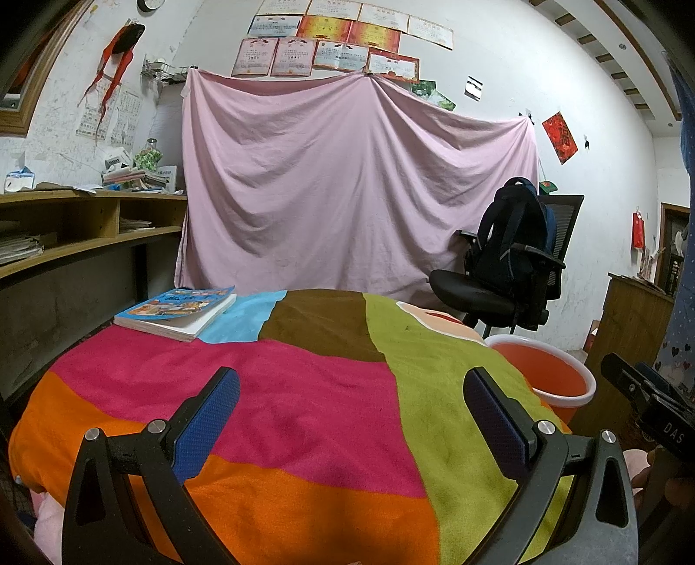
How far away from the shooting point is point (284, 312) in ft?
1.282

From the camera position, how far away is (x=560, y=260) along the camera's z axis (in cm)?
73.6

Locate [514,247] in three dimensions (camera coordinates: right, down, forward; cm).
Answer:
(50.2, -13.8, 69.2)

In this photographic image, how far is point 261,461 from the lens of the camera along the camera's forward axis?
139 millimetres

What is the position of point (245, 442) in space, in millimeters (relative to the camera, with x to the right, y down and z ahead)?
(-71, 102, 152)

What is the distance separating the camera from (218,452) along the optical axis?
13.7cm

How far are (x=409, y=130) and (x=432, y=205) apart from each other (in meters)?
0.392

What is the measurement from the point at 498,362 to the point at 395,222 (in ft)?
3.207

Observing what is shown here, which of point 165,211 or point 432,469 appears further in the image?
point 165,211

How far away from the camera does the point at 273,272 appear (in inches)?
46.18

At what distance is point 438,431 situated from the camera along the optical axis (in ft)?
0.623

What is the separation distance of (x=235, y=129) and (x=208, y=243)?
20.82 inches

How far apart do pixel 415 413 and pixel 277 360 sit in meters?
0.141

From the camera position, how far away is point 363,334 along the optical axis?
375 millimetres

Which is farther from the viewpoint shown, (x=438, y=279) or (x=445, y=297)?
(x=438, y=279)

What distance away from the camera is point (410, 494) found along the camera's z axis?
12.6 centimetres

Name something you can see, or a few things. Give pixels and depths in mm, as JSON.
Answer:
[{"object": "bin", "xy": [547, 379], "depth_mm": 479}]

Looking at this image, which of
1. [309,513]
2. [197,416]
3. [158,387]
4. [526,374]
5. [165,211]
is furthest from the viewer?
[165,211]
